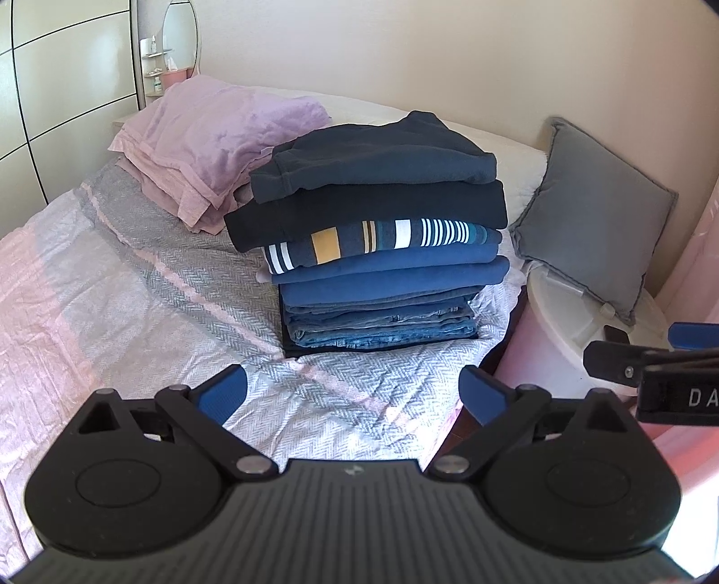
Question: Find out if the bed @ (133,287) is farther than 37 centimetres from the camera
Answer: Yes.

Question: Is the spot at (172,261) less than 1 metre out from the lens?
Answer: Yes.

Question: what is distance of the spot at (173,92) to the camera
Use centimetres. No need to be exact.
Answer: About 91 centimetres.

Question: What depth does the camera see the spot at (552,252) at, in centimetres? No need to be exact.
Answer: I'd estimate 77 centimetres.

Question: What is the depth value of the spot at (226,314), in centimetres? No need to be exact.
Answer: Maybe 61 centimetres.

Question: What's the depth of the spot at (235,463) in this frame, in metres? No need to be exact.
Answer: It's about 0.06 metres away.

